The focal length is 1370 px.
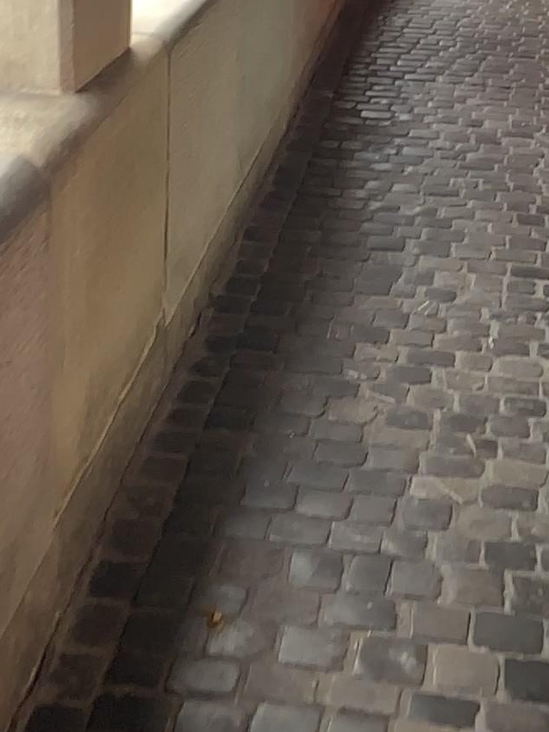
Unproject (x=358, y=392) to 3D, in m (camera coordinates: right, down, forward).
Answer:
(0.17, 0.05, 2.82)

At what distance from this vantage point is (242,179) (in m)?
3.76

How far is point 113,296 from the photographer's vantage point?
242cm

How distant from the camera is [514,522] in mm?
2402

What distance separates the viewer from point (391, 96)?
15.3 feet

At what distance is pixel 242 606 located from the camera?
2.18 metres

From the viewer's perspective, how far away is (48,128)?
6.32ft

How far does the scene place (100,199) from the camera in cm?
225

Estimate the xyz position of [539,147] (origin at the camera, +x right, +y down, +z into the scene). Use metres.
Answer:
(0.82, -0.67, 4.18)

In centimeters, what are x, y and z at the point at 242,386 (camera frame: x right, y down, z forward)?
(-6, 4, 283)

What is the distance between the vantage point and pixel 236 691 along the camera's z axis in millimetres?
2010

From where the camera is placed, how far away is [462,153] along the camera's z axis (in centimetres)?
413
